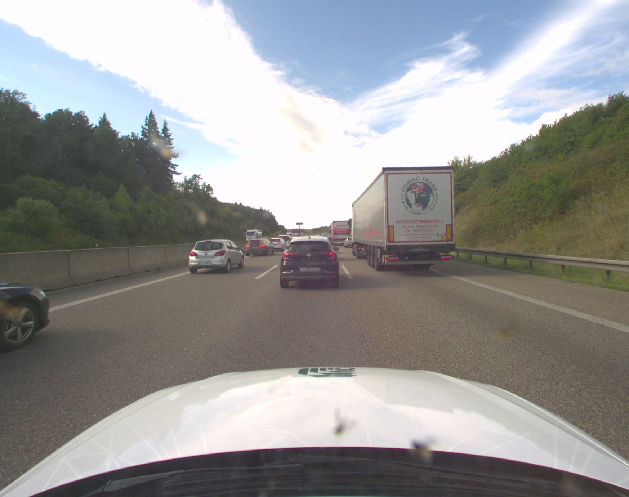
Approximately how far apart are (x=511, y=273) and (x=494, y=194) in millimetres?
25195

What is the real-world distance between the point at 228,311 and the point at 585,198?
915 inches

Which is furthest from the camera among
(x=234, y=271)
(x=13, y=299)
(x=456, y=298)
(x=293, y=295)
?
(x=234, y=271)

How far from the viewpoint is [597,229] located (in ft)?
56.0

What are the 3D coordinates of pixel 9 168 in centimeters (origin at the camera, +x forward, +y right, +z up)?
(6156, -5319, 1382)

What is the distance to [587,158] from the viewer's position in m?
25.4

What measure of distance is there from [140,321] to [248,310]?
78.7 inches

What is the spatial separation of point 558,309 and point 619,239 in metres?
11.5

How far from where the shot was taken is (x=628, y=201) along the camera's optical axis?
1737cm

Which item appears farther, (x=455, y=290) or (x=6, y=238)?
(x=6, y=238)

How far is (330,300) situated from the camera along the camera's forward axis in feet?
27.8

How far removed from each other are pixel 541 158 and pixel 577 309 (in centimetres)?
4070

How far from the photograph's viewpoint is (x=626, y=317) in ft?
20.4

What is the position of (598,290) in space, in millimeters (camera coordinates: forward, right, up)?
(9108, 7493, -1083)

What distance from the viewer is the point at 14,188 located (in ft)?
157

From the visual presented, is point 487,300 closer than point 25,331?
No

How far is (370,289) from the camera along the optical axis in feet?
33.4

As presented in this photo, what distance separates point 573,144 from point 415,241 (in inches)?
1282

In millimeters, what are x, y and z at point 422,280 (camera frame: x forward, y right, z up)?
(11782, 3658, -1071)

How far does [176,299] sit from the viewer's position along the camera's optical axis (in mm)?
8967

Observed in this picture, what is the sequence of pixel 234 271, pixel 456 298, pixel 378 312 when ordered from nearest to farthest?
pixel 378 312, pixel 456 298, pixel 234 271

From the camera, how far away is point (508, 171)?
46180 mm

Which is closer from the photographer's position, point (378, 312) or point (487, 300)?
point (378, 312)
